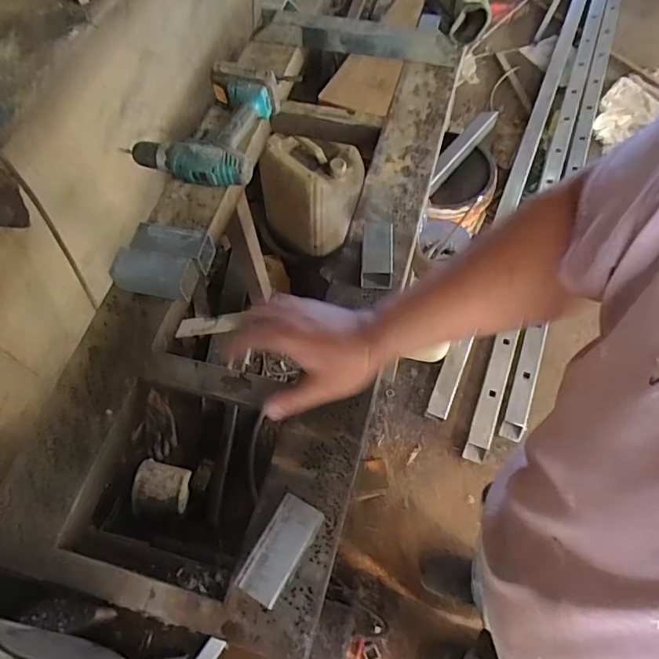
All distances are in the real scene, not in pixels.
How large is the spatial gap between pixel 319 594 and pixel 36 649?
26.3cm

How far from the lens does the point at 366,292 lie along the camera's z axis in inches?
26.69

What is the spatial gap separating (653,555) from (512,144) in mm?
1836

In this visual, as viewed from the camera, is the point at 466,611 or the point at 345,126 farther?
the point at 466,611

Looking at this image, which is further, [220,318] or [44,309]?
[220,318]

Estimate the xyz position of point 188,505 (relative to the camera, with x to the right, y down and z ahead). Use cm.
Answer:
(-36.5, 45.7, 131.2)

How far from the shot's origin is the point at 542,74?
2.03 metres

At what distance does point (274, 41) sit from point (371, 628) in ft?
4.10

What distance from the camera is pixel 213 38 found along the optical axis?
68.35 inches

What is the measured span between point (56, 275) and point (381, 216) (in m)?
0.88

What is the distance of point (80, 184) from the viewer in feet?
4.16

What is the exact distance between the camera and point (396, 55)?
34.32 inches

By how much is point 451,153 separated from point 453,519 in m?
0.96

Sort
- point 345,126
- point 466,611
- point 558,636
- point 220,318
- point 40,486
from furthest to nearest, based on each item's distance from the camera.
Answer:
point 220,318 → point 466,611 → point 345,126 → point 40,486 → point 558,636

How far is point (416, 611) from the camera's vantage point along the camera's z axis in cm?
122.0

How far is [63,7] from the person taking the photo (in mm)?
1038

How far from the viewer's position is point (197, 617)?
52.1cm

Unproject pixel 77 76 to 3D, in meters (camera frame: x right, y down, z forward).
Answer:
(-0.544, -0.546, 1.092)

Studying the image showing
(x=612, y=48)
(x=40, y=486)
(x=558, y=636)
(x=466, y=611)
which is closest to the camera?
(x=558, y=636)

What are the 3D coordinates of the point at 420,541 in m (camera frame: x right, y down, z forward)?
(0.236, 0.547, 1.305)

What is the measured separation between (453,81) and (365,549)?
1.06 metres

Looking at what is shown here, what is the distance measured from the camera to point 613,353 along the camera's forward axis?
11.23 inches

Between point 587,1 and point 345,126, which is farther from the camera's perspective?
point 587,1
